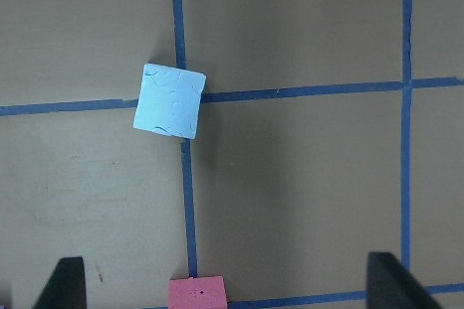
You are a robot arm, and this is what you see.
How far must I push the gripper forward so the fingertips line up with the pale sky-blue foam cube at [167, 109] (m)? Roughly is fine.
0.27 m
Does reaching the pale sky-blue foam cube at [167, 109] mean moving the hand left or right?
left
